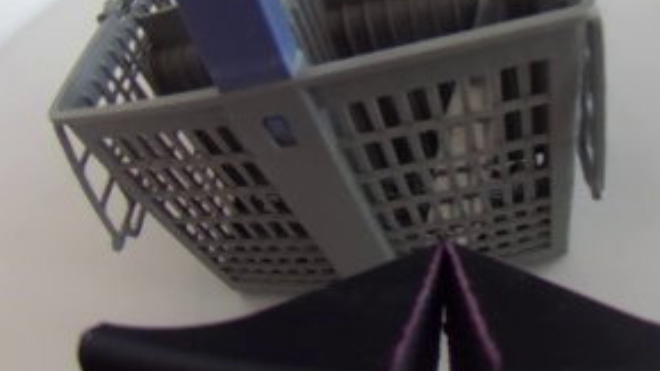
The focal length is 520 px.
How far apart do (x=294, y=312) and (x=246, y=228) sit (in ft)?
0.404

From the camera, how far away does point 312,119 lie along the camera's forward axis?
0.427 feet

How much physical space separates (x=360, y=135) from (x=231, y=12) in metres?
0.049

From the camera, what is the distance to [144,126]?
14.8 cm

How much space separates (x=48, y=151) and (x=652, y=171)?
39.1cm

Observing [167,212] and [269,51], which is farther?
[167,212]

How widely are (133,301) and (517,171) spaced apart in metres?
0.194

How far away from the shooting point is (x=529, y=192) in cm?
15.2

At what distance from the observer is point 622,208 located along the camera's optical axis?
0.184m

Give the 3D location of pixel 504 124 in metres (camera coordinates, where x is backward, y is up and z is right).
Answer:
(-0.134, 0.016, 0.047)

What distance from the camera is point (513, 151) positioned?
0.140 metres

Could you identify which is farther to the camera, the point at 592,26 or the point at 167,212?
the point at 167,212

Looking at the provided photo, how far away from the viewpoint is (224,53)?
121 mm

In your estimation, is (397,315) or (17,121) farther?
(17,121)

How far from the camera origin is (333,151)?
0.140 meters

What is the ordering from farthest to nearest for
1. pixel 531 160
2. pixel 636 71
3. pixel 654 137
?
1. pixel 636 71
2. pixel 654 137
3. pixel 531 160

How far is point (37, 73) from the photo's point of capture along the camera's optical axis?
1.483 feet

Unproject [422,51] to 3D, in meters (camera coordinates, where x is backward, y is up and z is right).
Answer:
(-0.114, 0.031, 0.021)

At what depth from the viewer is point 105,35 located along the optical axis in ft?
0.605

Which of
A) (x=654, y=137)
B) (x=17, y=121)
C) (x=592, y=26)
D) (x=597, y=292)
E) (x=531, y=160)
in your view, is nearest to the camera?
(x=592, y=26)

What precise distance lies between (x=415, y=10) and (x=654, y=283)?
139mm

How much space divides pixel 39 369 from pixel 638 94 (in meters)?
0.341

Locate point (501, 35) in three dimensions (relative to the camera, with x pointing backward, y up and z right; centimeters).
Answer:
(-10.9, 3.4, 3.8)
